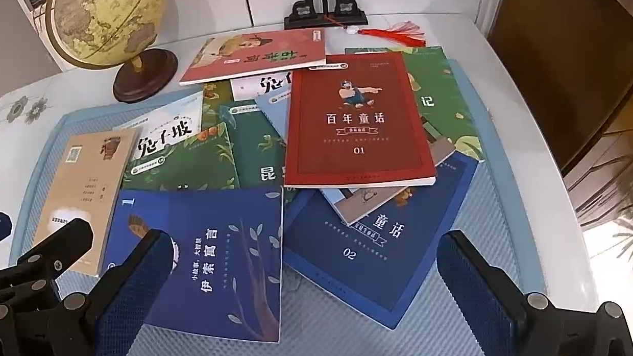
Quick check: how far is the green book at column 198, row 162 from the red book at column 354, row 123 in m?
~0.198 m

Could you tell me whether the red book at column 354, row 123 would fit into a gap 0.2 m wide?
yes

